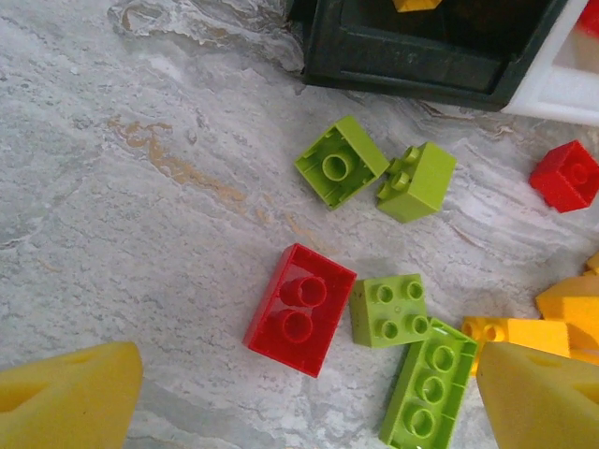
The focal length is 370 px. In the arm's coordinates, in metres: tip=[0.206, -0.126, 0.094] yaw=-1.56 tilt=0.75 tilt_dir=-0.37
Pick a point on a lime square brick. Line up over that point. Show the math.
Lime square brick: pixel (390, 310)
Spot straight below the gripper: (259, 345)
Offset right in the picture ≈ 0.062 m
Offset up in the picture ≈ 0.014 m
Picture right, in the arm's axes = (cos(yaw), sin(yaw)) = (cos(-1.56), sin(-1.56)) = (0.011, -1.000)
Picture up, in the arm's axes = (-sin(yaw), cos(yaw)) = (1.000, 0.011)
Move = offset right × picture right + offset up × picture up = 0.062 × (0.011, -1.000) + 0.014 × (1.000, 0.011) = (0.015, -0.062) m
Target = tip + move = (0.206, -0.126) + (0.015, -0.062) = (0.221, -0.188) m
Length of the move = √(0.015² + (-0.062)²) = 0.064 m
Lined up already (within 0.02 m)? 0.064 ≥ 0.02, so no
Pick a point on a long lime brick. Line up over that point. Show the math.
Long lime brick: pixel (429, 382)
Spot straight below the gripper: (259, 345)
Offset right in the picture ≈ 0.089 m
Offset up in the picture ≈ -0.021 m
Picture right, in the arm's axes = (cos(yaw), sin(yaw)) = (cos(-1.56), sin(-1.56)) = (0.011, -1.000)
Picture up, in the arm's axes = (-sin(yaw), cos(yaw)) = (1.000, 0.011)
Move = offset right × picture right + offset up × picture up = 0.089 × (0.011, -1.000) + (-0.021) × (1.000, 0.011) = (-0.020, -0.089) m
Target = tip + move = (0.206, -0.126) + (-0.020, -0.089) = (0.186, -0.215) m
Length of the move = √((-0.020)² + (-0.089)²) = 0.091 m
Lined up already (within 0.02 m)? 0.091 ≥ 0.02, so no
